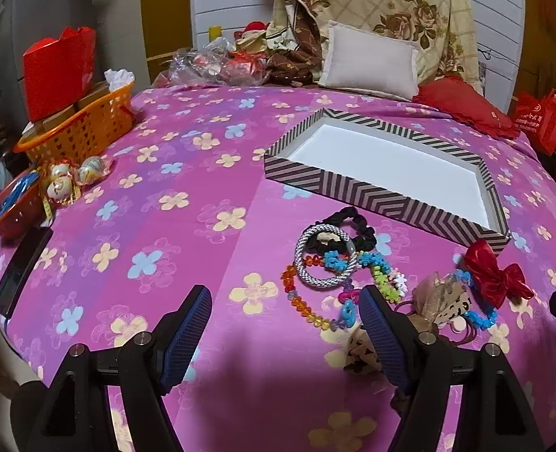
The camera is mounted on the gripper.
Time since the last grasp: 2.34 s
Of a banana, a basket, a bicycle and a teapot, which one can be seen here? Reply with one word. Basket
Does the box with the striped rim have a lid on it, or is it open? It is open at the top, with no lid on it.
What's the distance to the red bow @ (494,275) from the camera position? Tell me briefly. Looks like 6.9 in.
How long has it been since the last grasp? 2.34 s
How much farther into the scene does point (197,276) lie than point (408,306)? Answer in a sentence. The gap is 1.2 in.
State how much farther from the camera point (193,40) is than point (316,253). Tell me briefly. About 29.1 in.
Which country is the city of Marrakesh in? Morocco
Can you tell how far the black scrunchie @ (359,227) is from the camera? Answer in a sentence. It's 9.5 in away.
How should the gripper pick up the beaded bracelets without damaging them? Pinch them gently and lift slowly so the strings don't snag or snap.
